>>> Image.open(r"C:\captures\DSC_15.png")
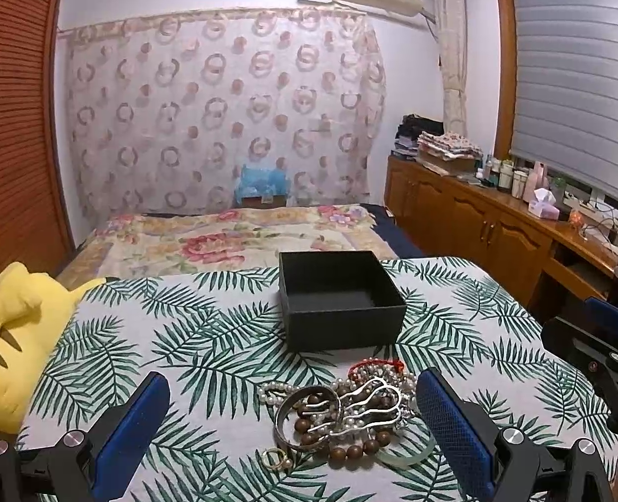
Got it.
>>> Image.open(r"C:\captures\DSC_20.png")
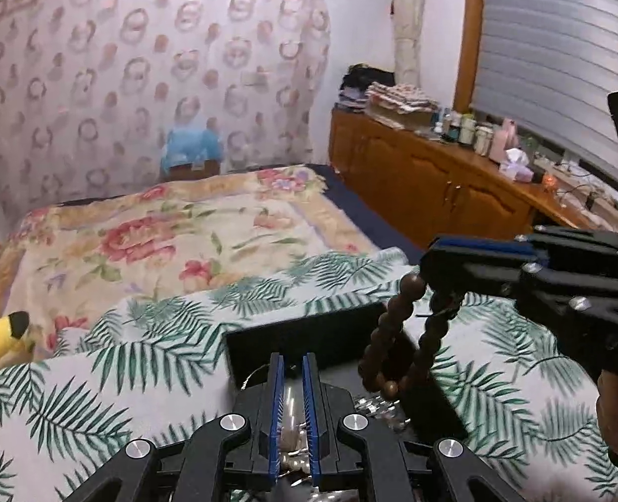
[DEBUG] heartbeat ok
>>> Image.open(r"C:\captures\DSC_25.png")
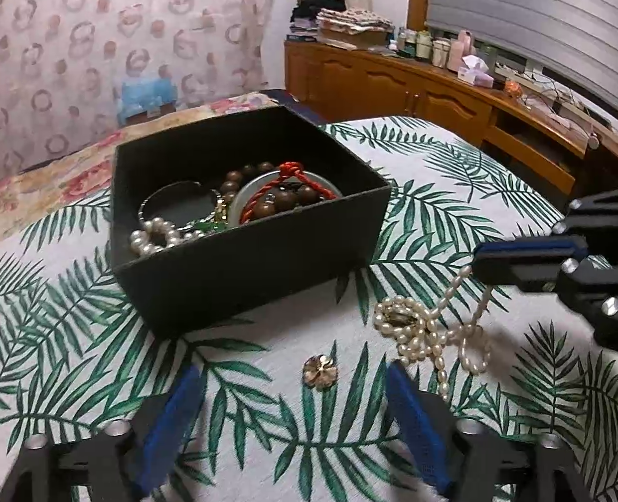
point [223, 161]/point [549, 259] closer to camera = point [549, 259]
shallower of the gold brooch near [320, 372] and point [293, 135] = gold brooch near [320, 372]
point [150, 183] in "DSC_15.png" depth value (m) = 2.0
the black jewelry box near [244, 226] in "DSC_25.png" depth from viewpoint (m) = 0.1
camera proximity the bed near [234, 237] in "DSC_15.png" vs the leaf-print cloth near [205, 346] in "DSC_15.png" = leaf-print cloth
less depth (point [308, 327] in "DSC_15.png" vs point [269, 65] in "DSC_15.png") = point [308, 327] in "DSC_15.png"
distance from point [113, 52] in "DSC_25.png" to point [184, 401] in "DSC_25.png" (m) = 2.0
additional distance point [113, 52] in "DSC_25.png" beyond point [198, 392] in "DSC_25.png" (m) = 1.2
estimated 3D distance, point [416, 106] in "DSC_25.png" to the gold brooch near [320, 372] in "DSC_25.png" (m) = 1.4
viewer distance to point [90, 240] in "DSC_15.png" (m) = 1.2
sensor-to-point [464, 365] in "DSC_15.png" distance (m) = 0.3
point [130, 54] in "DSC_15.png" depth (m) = 1.5
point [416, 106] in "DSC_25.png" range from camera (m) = 1.2
